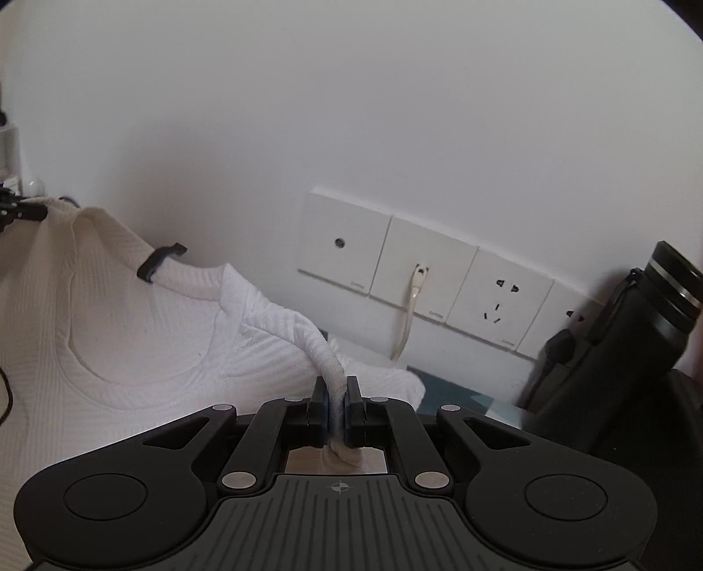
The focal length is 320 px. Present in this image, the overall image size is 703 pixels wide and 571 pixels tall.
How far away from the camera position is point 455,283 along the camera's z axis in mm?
310

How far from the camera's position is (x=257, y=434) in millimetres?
73

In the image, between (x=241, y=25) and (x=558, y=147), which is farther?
(x=241, y=25)

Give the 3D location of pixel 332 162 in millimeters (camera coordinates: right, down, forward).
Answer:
(-4, -133, 297)

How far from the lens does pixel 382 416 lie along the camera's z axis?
92 mm

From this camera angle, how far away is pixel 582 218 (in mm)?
234

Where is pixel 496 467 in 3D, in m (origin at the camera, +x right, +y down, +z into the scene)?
(0.033, 0.035, 0.057)

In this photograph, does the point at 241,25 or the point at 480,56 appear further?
the point at 241,25

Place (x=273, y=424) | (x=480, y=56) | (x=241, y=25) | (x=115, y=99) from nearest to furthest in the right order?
(x=273, y=424) < (x=480, y=56) < (x=241, y=25) < (x=115, y=99)

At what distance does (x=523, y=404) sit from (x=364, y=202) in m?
0.30

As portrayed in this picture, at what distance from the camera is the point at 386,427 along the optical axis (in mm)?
87

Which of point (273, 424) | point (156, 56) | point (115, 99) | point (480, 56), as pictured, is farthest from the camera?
point (115, 99)

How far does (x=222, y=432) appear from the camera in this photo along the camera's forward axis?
75mm

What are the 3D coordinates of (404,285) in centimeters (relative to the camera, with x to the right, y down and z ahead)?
(6.9, -1.6, 33.1)

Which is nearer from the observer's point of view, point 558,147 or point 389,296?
point 558,147

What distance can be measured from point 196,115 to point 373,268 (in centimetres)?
27.2

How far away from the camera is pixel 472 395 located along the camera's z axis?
0.34 m

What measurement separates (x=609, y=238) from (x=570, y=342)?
11.4 cm

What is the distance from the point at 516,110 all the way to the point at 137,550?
328mm

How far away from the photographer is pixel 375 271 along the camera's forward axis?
13.17 inches

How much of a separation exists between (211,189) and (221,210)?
28 mm

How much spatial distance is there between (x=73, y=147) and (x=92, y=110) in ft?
0.33

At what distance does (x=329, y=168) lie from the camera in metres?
0.30
